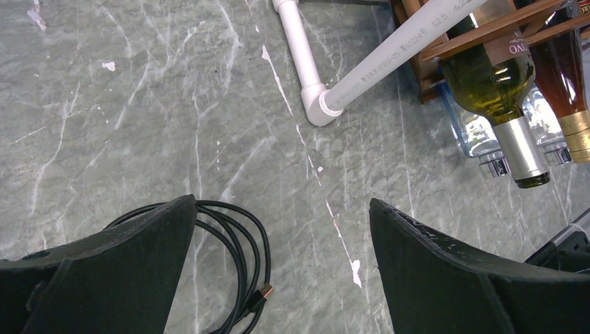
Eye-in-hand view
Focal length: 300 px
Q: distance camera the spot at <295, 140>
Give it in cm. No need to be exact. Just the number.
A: 37
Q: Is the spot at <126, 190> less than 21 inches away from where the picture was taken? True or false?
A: True
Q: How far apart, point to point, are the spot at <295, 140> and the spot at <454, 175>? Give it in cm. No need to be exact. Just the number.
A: 27
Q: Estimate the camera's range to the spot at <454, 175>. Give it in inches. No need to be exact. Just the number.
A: 18
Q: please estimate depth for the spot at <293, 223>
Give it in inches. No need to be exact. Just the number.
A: 14
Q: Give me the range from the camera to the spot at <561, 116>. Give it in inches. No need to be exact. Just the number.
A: 15
